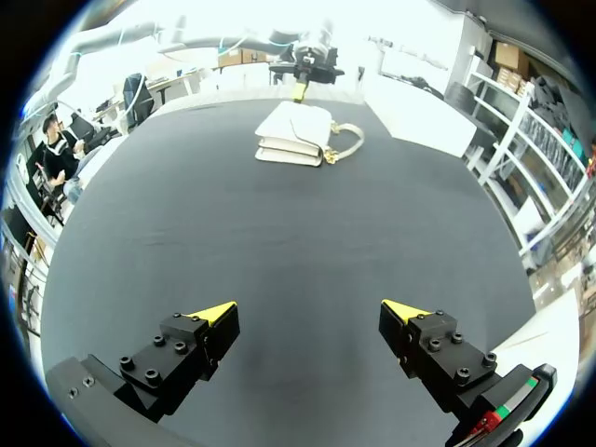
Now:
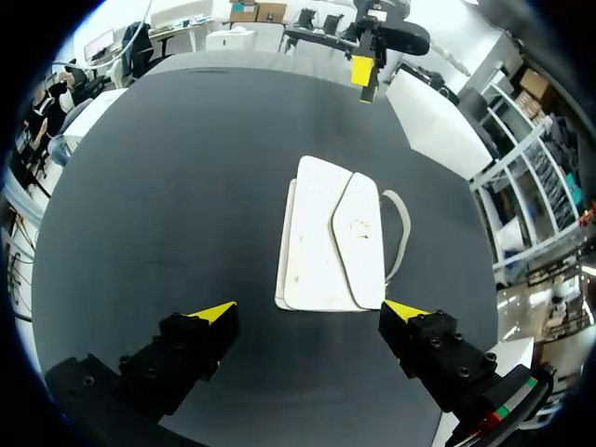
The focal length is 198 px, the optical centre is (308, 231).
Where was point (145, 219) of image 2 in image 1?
[150, 216]
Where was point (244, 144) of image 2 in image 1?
[234, 154]
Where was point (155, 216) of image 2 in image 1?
[157, 213]
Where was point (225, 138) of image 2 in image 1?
[218, 152]
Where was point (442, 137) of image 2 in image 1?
[421, 119]
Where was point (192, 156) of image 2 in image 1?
[191, 168]
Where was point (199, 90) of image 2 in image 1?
[197, 123]
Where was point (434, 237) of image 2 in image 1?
[432, 208]
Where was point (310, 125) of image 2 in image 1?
hidden
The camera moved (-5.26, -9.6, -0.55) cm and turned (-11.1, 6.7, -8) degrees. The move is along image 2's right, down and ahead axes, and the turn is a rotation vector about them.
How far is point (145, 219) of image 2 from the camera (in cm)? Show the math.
Match in image 1: (150, 216)
Lens distortion: too large to triangulate
Depth by eye ≈ 22.3 cm
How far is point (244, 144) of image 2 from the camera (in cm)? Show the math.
Match in image 1: (234, 154)
Lens distortion: too large to triangulate
Depth by eye ≈ 32.3 cm
